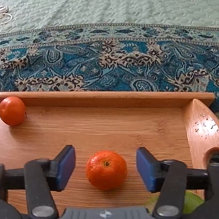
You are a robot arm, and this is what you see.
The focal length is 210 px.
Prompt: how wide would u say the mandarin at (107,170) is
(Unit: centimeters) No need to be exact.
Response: Approximately 4 cm.

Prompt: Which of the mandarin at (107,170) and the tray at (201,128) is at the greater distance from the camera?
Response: The tray, it's more distant.

